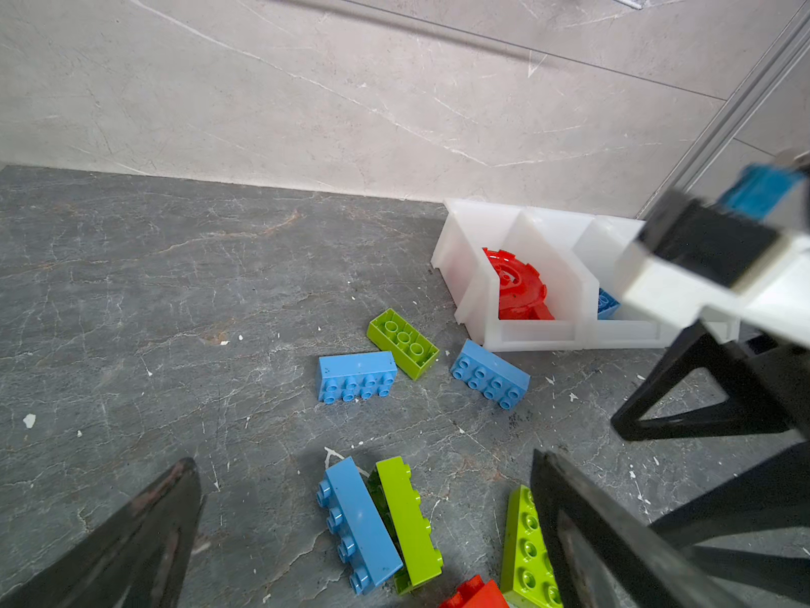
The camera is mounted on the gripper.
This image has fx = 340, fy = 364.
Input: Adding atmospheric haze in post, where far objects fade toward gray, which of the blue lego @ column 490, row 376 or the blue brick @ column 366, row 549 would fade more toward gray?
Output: The blue lego
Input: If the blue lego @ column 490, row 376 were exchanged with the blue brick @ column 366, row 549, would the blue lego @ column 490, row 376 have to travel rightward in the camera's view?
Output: No
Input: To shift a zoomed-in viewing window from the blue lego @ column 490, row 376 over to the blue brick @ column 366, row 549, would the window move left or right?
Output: Left
